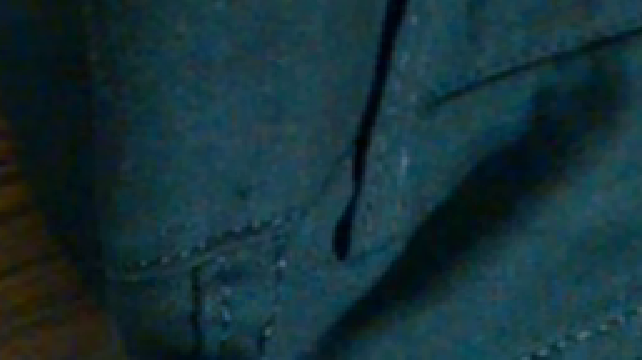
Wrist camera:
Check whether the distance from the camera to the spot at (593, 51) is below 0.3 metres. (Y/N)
Y

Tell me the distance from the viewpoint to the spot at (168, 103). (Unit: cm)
approximately 9.9 centimetres

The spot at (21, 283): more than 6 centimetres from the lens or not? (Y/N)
Y

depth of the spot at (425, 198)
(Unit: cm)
approximately 13.5 centimetres

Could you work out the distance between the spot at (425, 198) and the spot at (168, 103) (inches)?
approximately 2.0 inches

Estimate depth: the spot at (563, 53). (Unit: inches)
approximately 5.9 inches

